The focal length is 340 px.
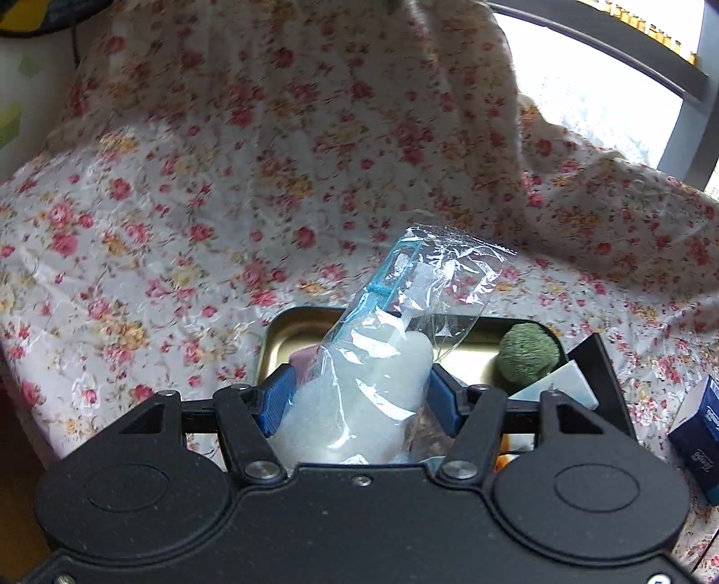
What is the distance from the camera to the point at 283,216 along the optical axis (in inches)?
14.89

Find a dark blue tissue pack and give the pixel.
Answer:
[701,431]

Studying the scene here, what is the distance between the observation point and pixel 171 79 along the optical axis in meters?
0.292

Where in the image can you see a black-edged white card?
(566, 387)

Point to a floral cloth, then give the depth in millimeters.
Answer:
(180, 202), 328 millimeters

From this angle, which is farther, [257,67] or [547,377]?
[257,67]

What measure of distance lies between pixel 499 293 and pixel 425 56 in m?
0.314

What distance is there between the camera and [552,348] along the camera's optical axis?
287 mm

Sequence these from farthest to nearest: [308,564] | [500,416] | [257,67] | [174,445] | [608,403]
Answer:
[257,67] → [608,403] → [500,416] → [174,445] → [308,564]

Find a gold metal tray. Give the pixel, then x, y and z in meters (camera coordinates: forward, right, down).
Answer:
[288, 342], at (0.317, -0.073, 0.048)

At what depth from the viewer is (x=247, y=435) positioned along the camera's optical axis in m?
0.071

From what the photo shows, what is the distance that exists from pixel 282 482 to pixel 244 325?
299 mm

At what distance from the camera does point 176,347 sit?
28.7 centimetres

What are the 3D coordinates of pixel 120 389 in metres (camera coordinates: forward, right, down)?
(0.228, -0.213, 0.085)

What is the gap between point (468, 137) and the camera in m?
0.415

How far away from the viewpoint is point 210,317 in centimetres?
32.6

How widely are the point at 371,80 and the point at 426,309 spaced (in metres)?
0.332

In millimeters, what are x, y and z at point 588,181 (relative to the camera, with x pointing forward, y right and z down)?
(408, 342, -169)

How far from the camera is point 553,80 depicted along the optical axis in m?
0.527

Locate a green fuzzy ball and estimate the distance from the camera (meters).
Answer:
(528,355), 0.281 meters

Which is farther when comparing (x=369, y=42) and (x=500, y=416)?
(x=369, y=42)
